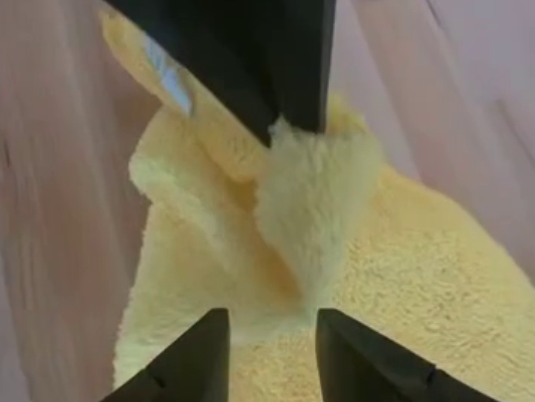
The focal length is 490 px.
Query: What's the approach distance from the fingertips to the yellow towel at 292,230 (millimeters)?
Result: Looks like 8 mm.
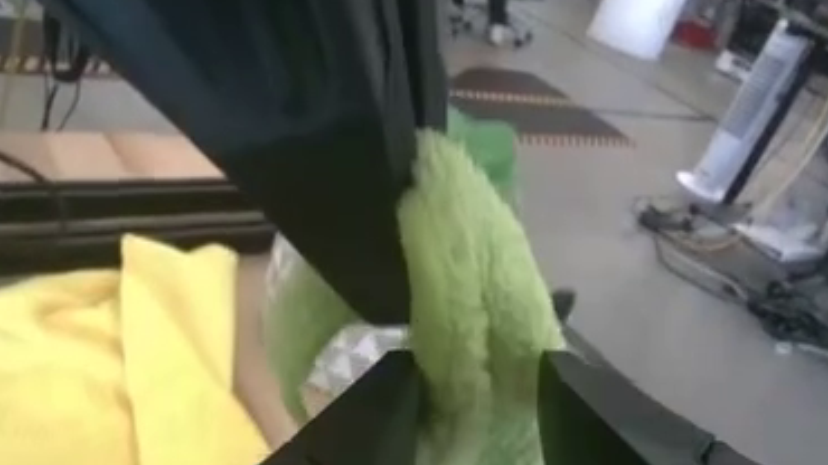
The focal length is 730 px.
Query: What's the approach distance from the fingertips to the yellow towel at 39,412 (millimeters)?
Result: Looks like 194 mm.
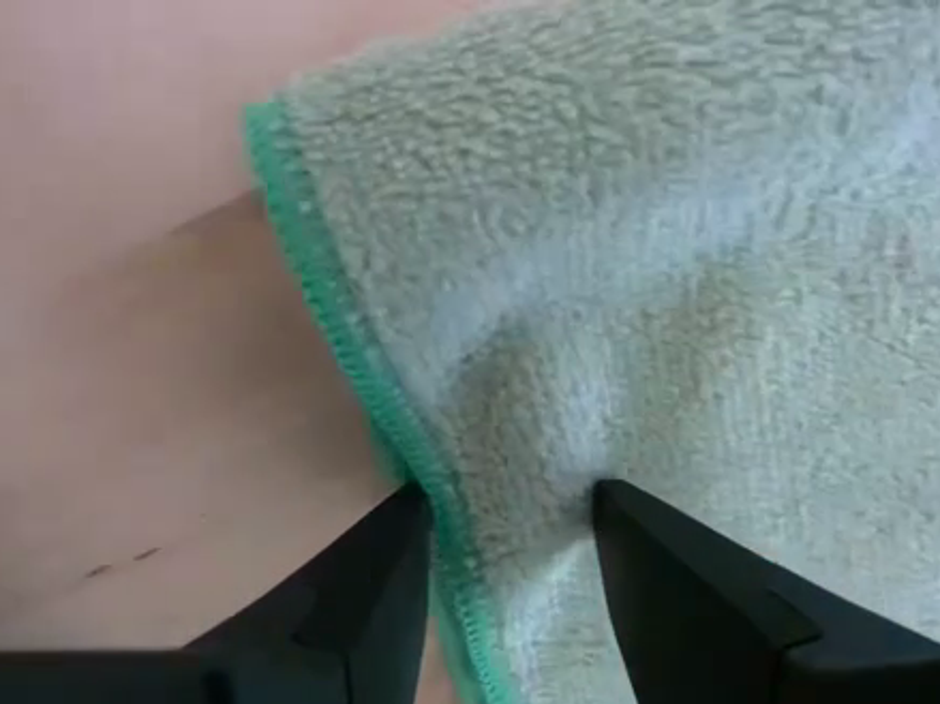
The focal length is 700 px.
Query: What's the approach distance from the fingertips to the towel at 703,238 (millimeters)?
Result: Looks like 6 mm.
